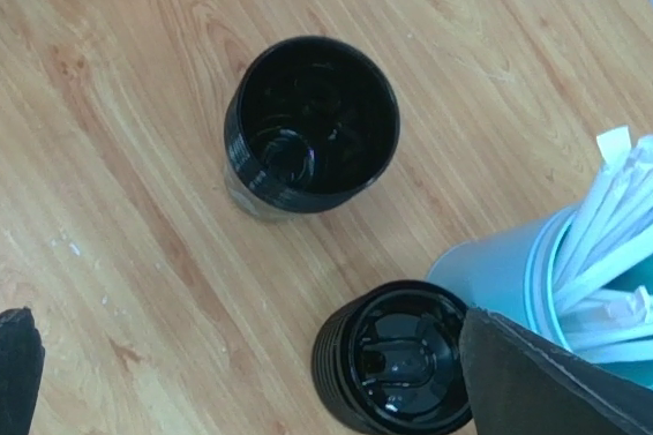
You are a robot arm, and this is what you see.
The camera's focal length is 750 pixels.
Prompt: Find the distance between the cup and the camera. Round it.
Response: 46 cm

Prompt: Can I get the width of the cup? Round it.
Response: 9 cm

